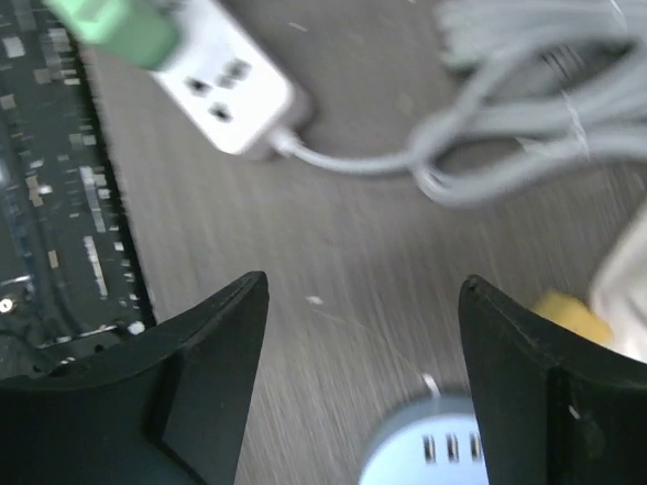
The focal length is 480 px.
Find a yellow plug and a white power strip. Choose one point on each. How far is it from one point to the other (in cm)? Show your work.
Yellow plug: at (558, 306), depth: about 24.1 cm
White power strip: at (240, 100), depth: about 23.0 cm
Offset in the image plane: about 18.8 cm
Depth offset = 24.1 - 23.0 = 1.1 cm
Total distance = sqrt(offset in the image plane^2 + depth offset^2) = sqrt(18.8^2 + 1.1^2) = 18.8 cm
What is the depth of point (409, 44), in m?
0.271
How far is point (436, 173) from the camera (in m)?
0.270
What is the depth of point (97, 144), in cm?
28.5
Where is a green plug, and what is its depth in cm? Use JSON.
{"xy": [101, 7], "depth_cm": 19.6}
